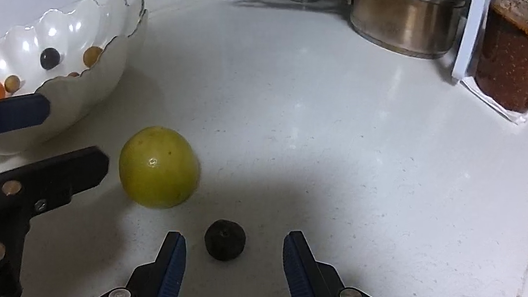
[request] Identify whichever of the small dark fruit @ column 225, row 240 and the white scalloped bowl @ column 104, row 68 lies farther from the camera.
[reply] My answer is the white scalloped bowl.
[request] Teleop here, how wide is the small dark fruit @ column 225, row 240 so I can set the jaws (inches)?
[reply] The small dark fruit @ column 225, row 240: about 0.9 in.
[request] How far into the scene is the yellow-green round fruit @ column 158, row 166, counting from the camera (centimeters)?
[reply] It's about 15.8 cm away.
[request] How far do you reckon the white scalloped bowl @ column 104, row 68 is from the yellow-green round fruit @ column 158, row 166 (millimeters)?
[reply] Estimated: 109 mm.
